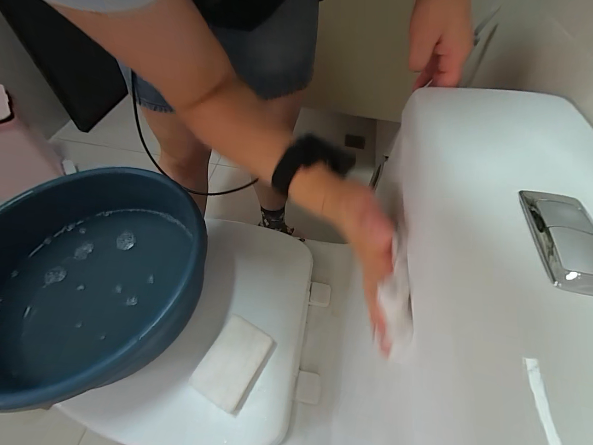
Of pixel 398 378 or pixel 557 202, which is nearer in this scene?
pixel 557 202

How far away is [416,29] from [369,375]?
435 mm

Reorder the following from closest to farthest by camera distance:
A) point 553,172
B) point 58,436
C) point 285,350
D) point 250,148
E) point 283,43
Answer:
point 553,172, point 250,148, point 285,350, point 283,43, point 58,436

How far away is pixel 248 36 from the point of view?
18.70 inches

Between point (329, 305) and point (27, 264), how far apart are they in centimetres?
45.0

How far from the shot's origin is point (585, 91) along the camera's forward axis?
0.28 meters

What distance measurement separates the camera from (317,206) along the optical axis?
0.973 feet

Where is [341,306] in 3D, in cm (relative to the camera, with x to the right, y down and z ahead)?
(7.7, 14.3, 48.0)

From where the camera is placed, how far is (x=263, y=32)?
0.48m

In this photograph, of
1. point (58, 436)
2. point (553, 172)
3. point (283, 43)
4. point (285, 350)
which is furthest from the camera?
point (58, 436)

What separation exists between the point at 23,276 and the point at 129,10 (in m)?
0.37

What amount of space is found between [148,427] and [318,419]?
0.723 ft

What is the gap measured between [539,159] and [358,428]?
37.5cm

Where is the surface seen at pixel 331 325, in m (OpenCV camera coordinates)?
(0.058, 0.171, 0.467)

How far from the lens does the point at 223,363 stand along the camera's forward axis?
361mm

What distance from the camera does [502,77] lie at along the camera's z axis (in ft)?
1.33

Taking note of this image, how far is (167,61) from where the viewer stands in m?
0.28

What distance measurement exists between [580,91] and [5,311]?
708 mm

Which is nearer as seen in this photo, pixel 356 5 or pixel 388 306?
pixel 388 306

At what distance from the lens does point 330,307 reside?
0.48 meters

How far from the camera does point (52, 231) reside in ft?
1.40

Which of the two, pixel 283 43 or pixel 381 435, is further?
pixel 283 43

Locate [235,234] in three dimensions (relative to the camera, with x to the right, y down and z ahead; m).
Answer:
(-0.110, 0.021, 0.514)
